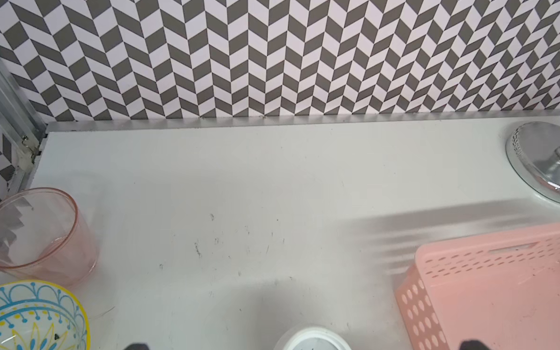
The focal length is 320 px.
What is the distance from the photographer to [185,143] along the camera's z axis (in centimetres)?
45.5

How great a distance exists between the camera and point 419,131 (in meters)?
0.528

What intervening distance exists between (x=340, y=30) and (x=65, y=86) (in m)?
0.375

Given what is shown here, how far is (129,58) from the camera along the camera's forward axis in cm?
40.5

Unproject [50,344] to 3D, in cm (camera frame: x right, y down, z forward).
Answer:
(-20.6, 14.2, 28.9)

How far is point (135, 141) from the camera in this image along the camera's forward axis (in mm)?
447

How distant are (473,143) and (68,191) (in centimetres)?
60.3

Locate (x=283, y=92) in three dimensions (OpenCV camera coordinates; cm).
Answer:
(0.7, -11.7, 47.7)

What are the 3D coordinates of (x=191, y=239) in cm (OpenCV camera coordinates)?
(-10.3, 7.1, 37.2)

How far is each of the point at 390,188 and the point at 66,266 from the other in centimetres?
39.1

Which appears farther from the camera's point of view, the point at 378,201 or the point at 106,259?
the point at 378,201

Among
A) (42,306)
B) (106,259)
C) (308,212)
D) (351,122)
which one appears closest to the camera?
(42,306)

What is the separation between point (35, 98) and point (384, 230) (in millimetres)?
497

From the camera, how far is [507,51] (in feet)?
1.582

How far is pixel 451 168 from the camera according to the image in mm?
488

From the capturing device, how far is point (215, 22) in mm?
385

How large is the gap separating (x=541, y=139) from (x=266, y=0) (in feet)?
1.608

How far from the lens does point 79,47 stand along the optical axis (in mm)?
386

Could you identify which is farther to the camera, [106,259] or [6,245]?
[106,259]

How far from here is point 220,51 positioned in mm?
414

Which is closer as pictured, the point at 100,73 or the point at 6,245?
the point at 6,245

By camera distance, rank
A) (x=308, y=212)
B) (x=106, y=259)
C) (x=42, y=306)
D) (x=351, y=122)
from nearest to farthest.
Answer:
1. (x=42, y=306)
2. (x=106, y=259)
3. (x=308, y=212)
4. (x=351, y=122)

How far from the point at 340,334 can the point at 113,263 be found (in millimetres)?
251
